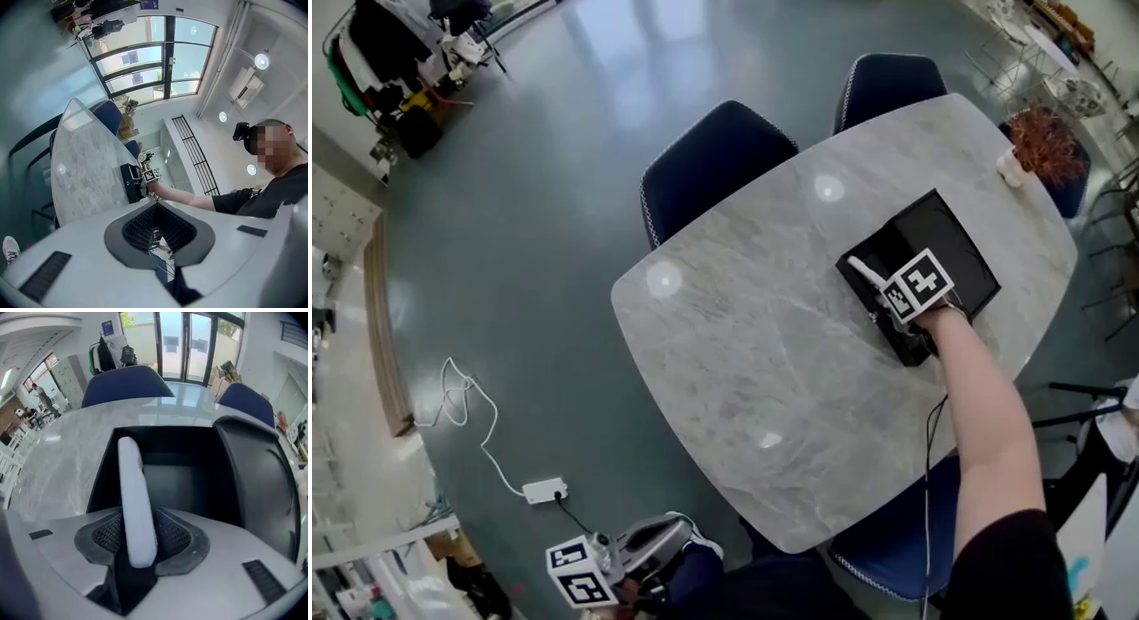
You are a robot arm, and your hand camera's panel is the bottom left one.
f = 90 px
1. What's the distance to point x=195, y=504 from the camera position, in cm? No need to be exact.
11 cm
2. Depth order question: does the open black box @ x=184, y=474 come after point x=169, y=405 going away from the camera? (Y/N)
N
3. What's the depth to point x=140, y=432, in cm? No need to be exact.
10 cm
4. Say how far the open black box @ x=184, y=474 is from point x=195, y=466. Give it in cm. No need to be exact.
2 cm
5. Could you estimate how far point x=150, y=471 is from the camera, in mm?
127 mm
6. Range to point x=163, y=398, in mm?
251 mm
